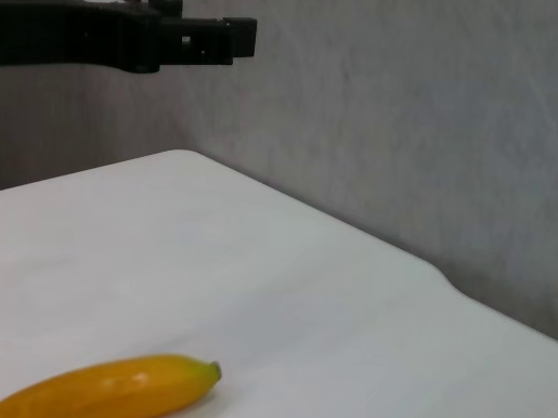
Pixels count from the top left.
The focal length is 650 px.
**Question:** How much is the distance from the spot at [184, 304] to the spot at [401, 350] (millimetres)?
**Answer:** 183

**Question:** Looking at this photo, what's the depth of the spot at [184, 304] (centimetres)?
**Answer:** 55

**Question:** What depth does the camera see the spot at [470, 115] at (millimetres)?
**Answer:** 581

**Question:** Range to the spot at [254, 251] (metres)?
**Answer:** 0.64

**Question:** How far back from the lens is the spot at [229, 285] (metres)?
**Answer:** 0.58

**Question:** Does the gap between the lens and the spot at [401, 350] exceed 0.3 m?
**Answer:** Yes.

